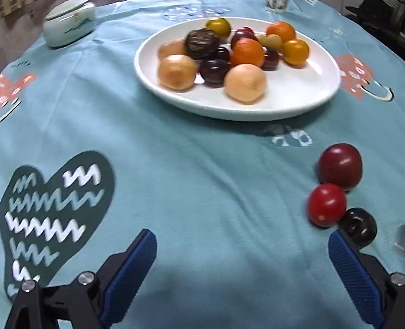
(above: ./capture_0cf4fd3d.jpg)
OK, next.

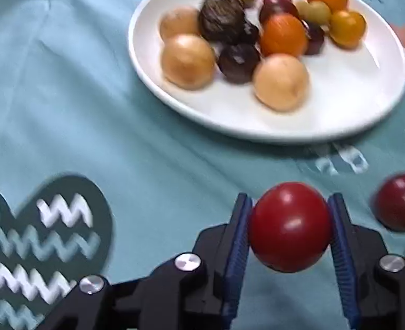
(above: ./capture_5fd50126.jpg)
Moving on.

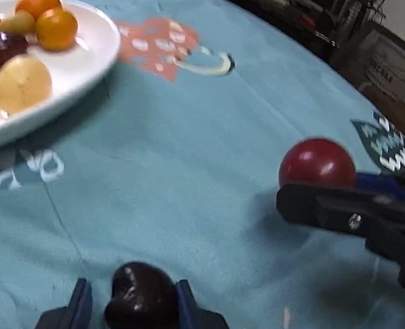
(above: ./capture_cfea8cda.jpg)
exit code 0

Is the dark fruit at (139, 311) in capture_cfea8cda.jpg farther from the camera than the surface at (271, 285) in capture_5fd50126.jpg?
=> No
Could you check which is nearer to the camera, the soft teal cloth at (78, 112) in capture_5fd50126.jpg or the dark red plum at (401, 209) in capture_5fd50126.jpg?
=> dark red plum
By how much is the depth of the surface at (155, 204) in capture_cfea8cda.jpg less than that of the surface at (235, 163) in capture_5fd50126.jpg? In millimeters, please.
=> 69
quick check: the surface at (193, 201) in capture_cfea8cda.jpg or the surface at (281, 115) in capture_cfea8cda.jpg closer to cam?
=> surface at (193, 201) in capture_cfea8cda.jpg
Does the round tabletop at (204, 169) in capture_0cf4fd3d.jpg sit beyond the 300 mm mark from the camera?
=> No
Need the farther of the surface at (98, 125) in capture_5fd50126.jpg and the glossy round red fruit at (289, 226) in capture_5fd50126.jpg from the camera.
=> surface at (98, 125) in capture_5fd50126.jpg
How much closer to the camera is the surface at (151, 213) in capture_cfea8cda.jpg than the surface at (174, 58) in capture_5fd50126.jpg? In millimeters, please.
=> 87
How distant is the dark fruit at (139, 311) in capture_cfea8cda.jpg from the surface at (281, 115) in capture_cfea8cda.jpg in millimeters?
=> 208
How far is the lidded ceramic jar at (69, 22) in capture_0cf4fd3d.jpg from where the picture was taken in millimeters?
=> 355
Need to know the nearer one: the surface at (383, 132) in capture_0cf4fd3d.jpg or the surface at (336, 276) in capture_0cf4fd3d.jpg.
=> surface at (336, 276) in capture_0cf4fd3d.jpg
